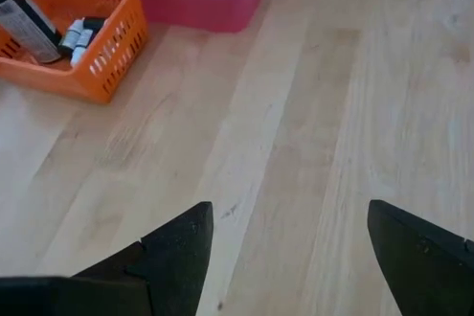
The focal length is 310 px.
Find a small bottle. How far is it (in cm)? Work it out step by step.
Position in the image: (39, 35)
Endpoints: (4, 27), (32, 0)
Apparent size = √((32 - 4)² + (27 - 0)²) = 39 px
Physical size ≈ 3.4 cm
Depth = focal length × physical size / apparent size = 310 × 3.4 / 39 = 27.0 cm
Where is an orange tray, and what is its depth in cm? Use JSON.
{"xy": [71, 0], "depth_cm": 31.3}
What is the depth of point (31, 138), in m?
0.276
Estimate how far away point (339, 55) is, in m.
0.277
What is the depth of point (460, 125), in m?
0.233
